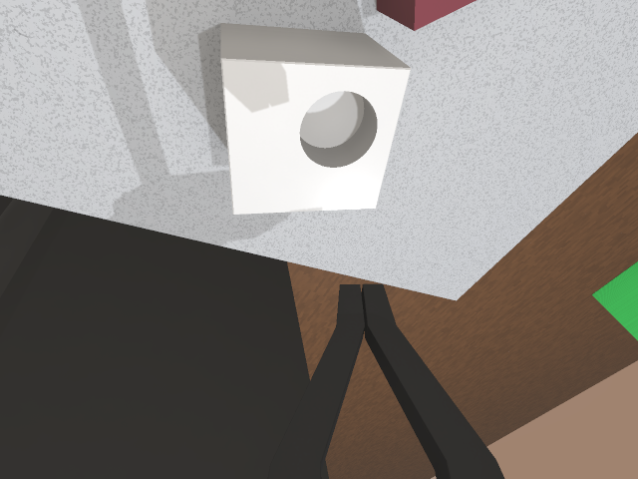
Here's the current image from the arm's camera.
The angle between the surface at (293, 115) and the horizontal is 0°.
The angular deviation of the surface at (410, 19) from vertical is 2°.
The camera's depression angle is 47°.
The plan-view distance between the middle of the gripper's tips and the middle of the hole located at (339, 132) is 0.035 m.
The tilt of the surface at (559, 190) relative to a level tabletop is 0°.
